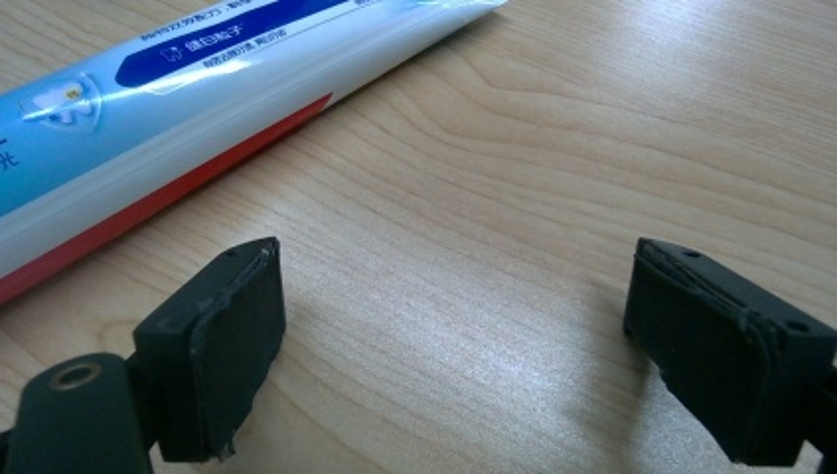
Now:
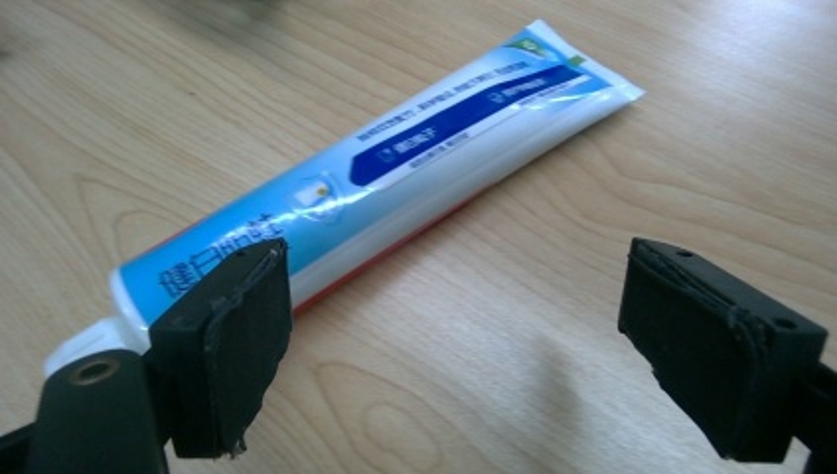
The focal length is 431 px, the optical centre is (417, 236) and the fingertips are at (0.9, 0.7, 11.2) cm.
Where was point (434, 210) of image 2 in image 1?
[249, 122]
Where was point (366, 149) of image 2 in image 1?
[146, 47]
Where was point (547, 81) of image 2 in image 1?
out of view
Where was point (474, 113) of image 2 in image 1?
[296, 10]
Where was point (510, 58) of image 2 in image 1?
out of view
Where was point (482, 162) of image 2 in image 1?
[309, 65]
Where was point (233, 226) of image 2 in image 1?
out of view
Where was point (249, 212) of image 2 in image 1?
out of view
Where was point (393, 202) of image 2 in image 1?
[182, 109]
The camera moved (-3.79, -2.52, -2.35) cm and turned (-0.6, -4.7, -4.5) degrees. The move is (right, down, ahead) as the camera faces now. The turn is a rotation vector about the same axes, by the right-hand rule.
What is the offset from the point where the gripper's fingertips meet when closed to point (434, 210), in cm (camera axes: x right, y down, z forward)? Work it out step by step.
In image 1: (249, 122)
Lens distortion: small
Without the rotation = (249, 122) rotated by (0.6, 4.7, 4.5) degrees = (297, 109)
Shift in x = 297 − 434 = -137 px
Pixels from centre = 297 − 417 = -120 px
Depth = (focal length × move right − pixels from centre × move ahead) / shift = (431 × (-3.79) − (-120) × (-2.35)) / (-137) = (-1633.49 − 282) / (-137) = -1915.49 / (-137) = 14.0 cm
Right of the camera = (x − centre x) × depth / focal length = (434 − 417) × 14.0 / 431 = 0.6 cm
Down from the camera = (y − centre y) × depth / focal length = (210 − 236) × 14.0 / 431 = -0.8 cm
Offset = (right, down, depth) − fingertips = (0.6, -0.8, 14.0) − (0.9, 0.7, 11.2) = (-0.3, -1.5, 2.8) cm
Between the fingers? no
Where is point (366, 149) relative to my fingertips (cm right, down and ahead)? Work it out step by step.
In image 1: (146, 47)
Lens distortion: small
Without the rotation = (146, 47) rotated by (0.6, 4.7, 4.5) degrees = (207, 32)
Shift in x = 207 − 366 = -159 px
Pixels from centre = 207 − 417 = -210 px
Depth = (focal length × move right − pixels from centre × move ahead) / shift = (431 × (-3.79) − (-210) × (-2.35)) / (-159) = (-1633.49 − 493.5) / (-159) = -2126.99 / (-159) = 13.4 cm
Right of the camera = (x − centre x) × depth / focal length = (366 − 417) × 13.4 / 431 = -1.6 cm
Down from the camera = (y − centre y) × depth / focal length = (149 − 236) × 13.4 / 431 = -2.7 cm
Offset = (right, down, depth) − fingertips = (-1.6, -2.7, 13.4) − (0.9, 0.7, 11.2) = (-2.5, -3.4, 2.2) cm
Between the fingers? no
